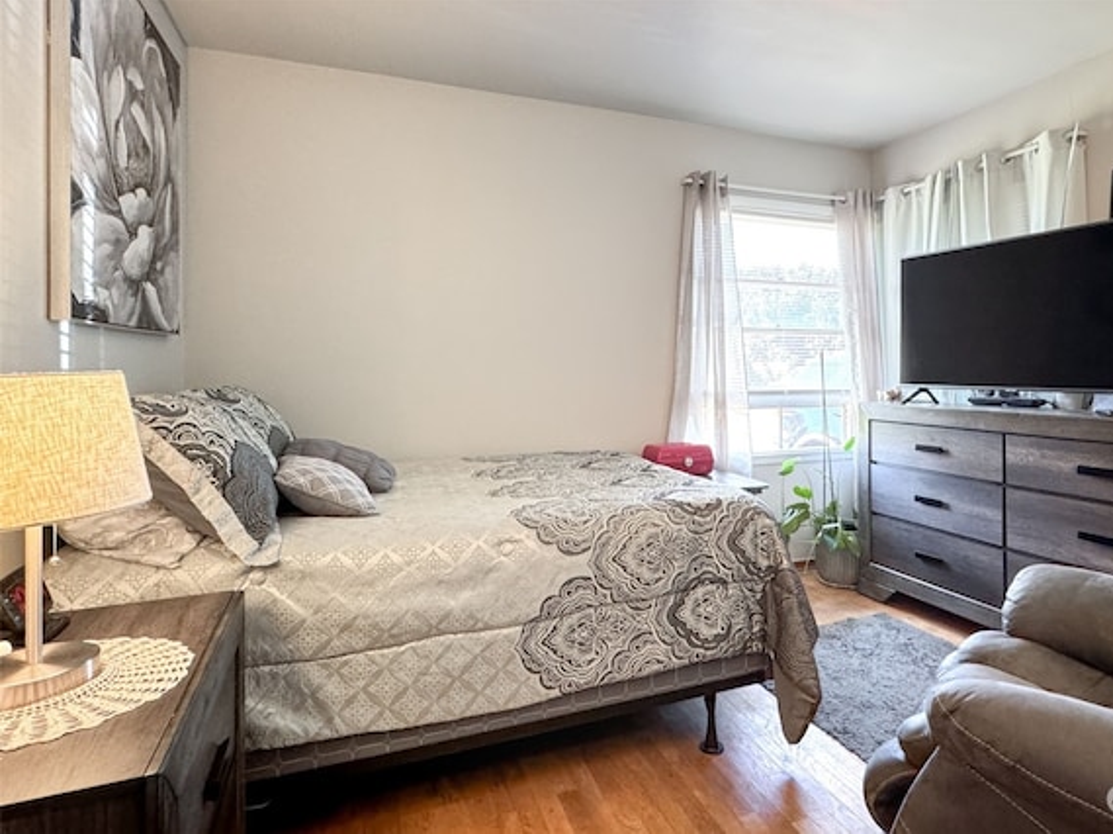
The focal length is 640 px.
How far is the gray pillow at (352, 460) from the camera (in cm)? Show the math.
Edges: (295, 438), (394, 484)
Physical span ≈ 40.1 cm
Span in the image = √((394 - 295)² + (484 - 438)²) = 109 px
Distance = focal length · physical span / span in the image = 640 · 40.1 / 109 = 235.4 cm
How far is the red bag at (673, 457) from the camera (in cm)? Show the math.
Edges: (641, 454), (714, 461)
Physical span ≈ 37.7 cm
Span in the image = √((714 - 641)² + (461 - 454)²) = 73 px
Distance = focal length · physical span / span in the image = 640 · 37.7 / 73 = 330.5 cm
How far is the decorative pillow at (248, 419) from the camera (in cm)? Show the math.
Edges: (183, 391), (276, 465)
Physical span ≈ 40.8 cm
Span in the image = √((276 - 183)² + (465 - 391)²) = 119 px
Distance = focal length · physical span / span in the image = 640 · 40.8 / 119 = 219.4 cm
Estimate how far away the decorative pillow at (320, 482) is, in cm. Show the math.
Edges: (275, 482), (372, 495)
Physical span ≈ 28.8 cm
Span in the image = √((372 - 275)² + (495 - 482)²) = 98 px
Distance = focal length · physical span / span in the image = 640 · 28.8 / 98 = 188.1 cm
